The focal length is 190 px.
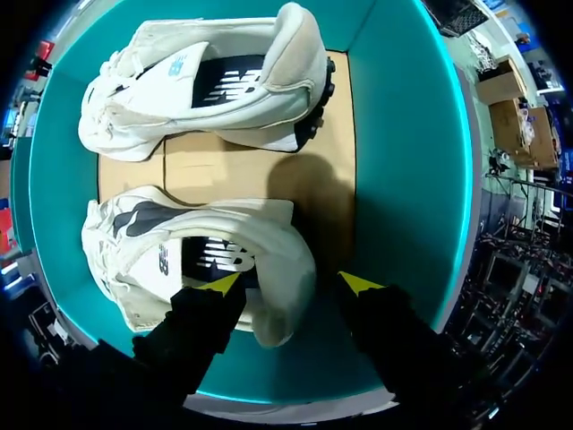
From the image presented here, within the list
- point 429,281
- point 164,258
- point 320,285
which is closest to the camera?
point 429,281

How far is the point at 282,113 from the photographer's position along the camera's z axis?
0.105m

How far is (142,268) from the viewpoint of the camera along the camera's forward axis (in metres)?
0.104

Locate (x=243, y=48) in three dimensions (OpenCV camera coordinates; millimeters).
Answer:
(-38, -124, 109)

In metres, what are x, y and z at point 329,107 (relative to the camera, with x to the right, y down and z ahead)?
(0.040, -0.102, 0.177)

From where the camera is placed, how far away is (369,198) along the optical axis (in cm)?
15.9

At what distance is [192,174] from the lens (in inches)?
7.08

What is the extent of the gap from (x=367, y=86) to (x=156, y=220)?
0.674 ft

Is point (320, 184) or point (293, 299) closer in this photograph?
point (293, 299)

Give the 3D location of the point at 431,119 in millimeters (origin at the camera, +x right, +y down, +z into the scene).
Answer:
(73, -45, 71)

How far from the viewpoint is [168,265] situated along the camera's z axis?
0.340 ft

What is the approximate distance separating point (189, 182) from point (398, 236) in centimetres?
19.8

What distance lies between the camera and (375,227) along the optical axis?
0.147m

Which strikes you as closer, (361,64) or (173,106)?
(173,106)

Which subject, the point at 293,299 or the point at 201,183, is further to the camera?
the point at 201,183

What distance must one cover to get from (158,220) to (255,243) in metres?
0.075

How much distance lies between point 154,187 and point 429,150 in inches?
9.43

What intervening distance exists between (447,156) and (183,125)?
141 mm

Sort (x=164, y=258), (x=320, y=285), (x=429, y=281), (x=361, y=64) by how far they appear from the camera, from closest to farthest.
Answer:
(x=429, y=281)
(x=164, y=258)
(x=361, y=64)
(x=320, y=285)

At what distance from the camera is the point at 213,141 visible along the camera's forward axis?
0.176 metres

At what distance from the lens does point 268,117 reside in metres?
0.104

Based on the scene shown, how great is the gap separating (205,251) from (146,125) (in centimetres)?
10.9

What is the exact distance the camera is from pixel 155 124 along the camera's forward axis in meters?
0.083
